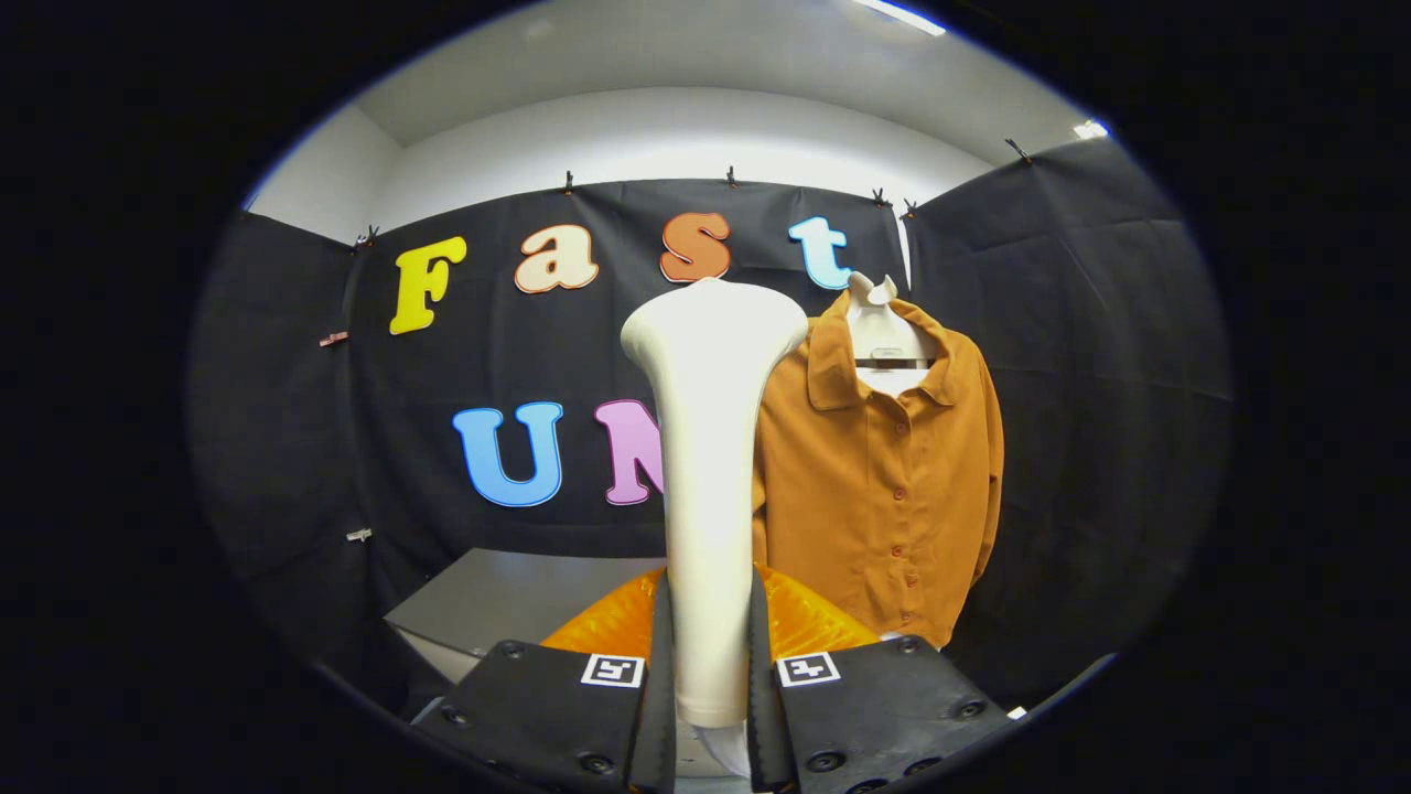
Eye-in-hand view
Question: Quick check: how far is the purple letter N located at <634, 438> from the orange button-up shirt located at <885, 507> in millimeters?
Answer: 663 mm

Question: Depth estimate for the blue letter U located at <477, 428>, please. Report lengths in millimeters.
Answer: 818 mm

